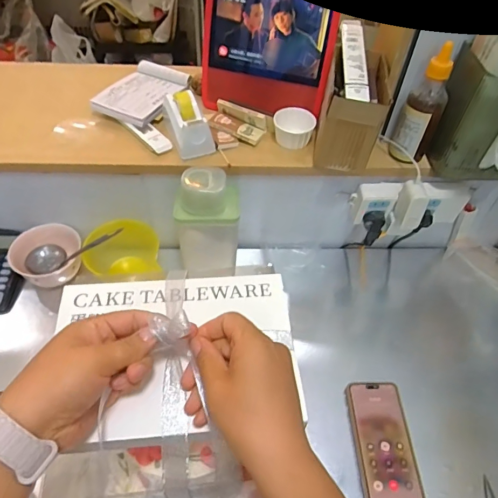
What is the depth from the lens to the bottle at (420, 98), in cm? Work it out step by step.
Edge pixels: (453, 41), (398, 160)
True size across the view ≈ 19.4 cm
Apparent size = √((453 - 398)² + (160 - 41)²) = 131 px
Focal length ≈ 420 px
Distance from the camera = focal length × true size / apparent size = 420 × 19.4 / 131 = 62.2 cm
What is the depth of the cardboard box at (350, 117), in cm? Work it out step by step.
Edge pixels: (375, 23), (339, 171)
True size across the view ≈ 23.4 cm
Apparent size = √((375 - 339)² + (171 - 23)²) = 152 px
Distance from the camera = focal length × true size / apparent size = 420 × 23.4 / 152 = 64.7 cm
